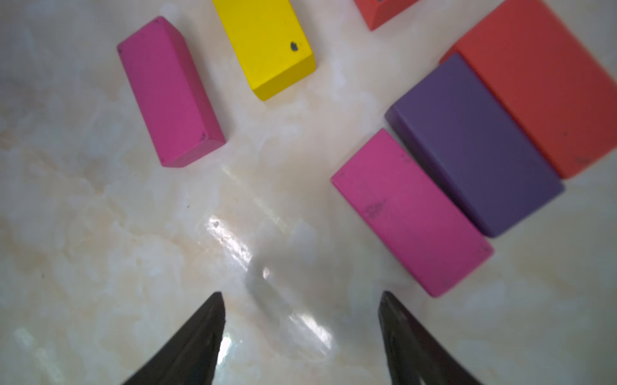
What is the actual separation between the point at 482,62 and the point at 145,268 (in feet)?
0.586

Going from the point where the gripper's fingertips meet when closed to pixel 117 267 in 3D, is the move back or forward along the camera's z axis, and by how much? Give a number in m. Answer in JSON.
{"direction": "forward", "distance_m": 0.027}

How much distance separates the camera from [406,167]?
83 mm

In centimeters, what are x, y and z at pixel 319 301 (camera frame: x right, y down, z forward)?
(0.9, 5.3, 10.4)

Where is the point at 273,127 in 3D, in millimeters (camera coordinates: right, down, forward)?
(-14, -26, 106)

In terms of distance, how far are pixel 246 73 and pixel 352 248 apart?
0.285 ft

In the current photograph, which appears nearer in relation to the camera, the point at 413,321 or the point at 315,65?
the point at 413,321

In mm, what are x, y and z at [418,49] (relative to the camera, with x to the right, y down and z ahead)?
(51, -55, 94)

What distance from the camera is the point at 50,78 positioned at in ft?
0.416

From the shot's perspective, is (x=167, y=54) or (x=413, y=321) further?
(x=167, y=54)

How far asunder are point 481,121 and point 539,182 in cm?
2.8

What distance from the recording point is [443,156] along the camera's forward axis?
81 mm

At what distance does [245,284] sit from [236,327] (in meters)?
0.022

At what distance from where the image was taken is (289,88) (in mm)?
104

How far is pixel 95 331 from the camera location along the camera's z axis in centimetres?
12.5

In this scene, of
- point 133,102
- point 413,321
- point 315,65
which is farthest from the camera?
point 133,102

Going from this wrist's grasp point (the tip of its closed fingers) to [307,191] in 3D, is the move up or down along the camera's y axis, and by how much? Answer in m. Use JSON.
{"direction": "up", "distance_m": 0.048}

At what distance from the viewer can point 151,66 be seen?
10.0 centimetres

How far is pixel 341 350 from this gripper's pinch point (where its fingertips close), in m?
0.031

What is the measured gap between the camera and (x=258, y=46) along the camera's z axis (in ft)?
0.300

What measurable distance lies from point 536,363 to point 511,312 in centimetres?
2.1

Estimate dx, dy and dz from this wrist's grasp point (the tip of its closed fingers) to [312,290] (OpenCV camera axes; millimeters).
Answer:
(5, -3, 9)

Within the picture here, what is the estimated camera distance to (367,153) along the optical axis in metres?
0.085

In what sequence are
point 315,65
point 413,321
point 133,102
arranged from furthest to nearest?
point 133,102
point 315,65
point 413,321

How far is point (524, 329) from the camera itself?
0.091 m

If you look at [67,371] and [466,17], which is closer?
[466,17]

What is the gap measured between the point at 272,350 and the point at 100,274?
0.106 metres
